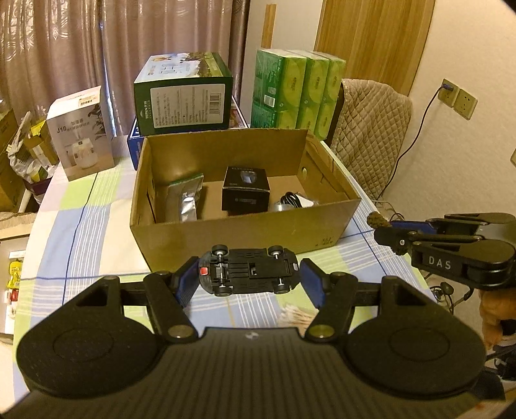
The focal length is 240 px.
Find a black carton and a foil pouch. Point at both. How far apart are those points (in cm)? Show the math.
Black carton: at (246, 190), depth: about 39.1 cm
Foil pouch: at (185, 201), depth: about 40.0 cm
Gap in the image plane: about 10.5 cm
Depth gap = 40.0 - 39.1 = 0.9 cm
Total distance = sqrt(gap in the image plane^2 + depth gap^2) = sqrt(10.5^2 + 0.9^2) = 10.5 cm
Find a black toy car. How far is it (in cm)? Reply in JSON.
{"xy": [248, 272], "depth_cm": 13.9}
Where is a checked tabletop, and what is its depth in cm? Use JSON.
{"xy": [81, 226], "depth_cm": 39.4}
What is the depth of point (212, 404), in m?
0.036
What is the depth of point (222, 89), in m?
0.441
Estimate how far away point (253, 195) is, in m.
0.394
